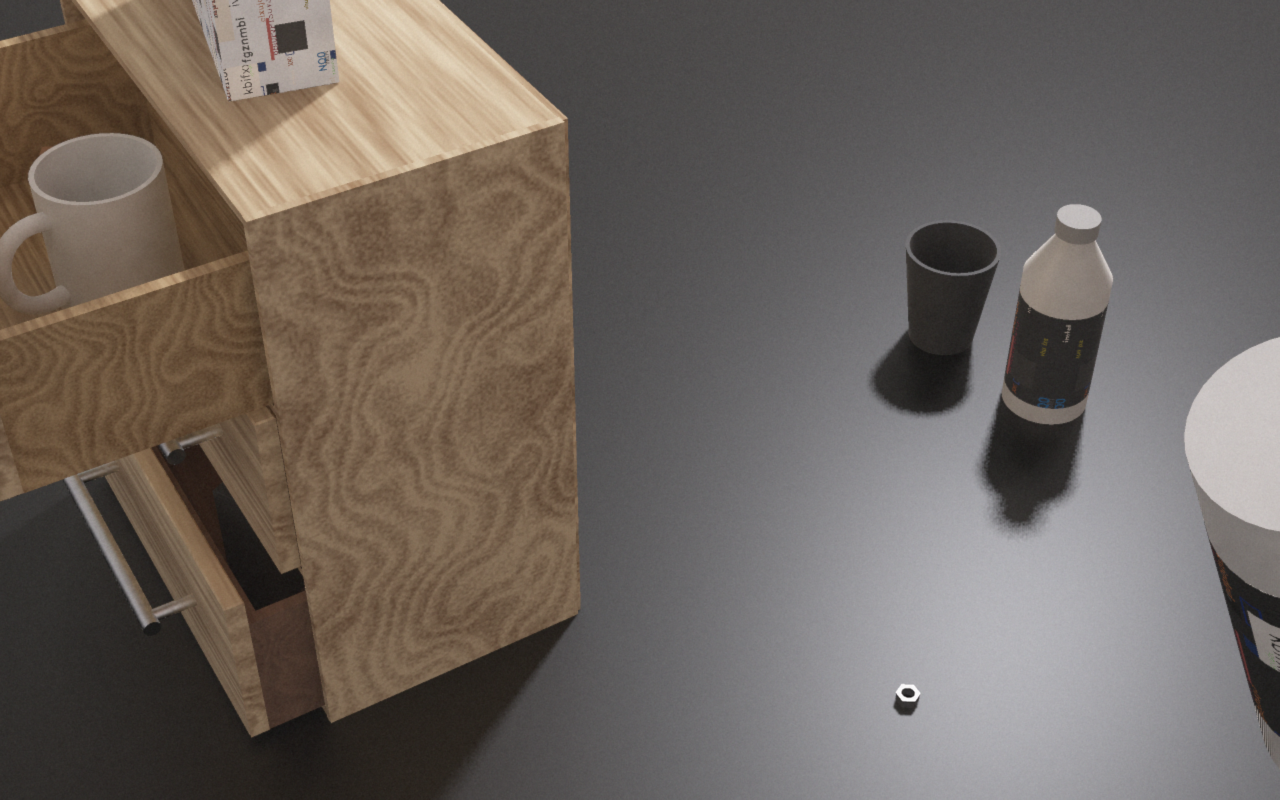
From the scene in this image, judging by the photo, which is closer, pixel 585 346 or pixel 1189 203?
pixel 585 346

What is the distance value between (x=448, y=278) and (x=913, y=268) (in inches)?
19.42

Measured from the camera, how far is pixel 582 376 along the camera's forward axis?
135.4 cm

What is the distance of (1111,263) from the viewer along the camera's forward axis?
146.6 centimetres

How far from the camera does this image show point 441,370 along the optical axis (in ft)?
3.220

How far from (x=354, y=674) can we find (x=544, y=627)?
0.134m

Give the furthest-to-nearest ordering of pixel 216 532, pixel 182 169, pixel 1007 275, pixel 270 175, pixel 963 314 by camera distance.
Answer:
pixel 1007 275 → pixel 963 314 → pixel 216 532 → pixel 182 169 → pixel 270 175

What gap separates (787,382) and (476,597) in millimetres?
350

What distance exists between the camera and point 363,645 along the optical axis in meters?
1.076

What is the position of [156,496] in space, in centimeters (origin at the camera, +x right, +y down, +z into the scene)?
(-29.2, 5.8, 108.2)

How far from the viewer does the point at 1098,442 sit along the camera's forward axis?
1.299 metres

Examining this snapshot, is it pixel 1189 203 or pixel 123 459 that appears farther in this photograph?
pixel 1189 203

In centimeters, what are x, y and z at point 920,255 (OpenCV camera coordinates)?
(21.5, -11.1, 137.1)

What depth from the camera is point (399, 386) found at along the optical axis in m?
0.972

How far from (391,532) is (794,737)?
0.909 ft

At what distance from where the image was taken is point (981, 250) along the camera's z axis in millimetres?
1362

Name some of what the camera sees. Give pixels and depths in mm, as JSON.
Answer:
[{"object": "nut", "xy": [907, 691], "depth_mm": 1117}, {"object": "mug", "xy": [95, 230], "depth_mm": 941}]

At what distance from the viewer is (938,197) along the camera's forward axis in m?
1.539
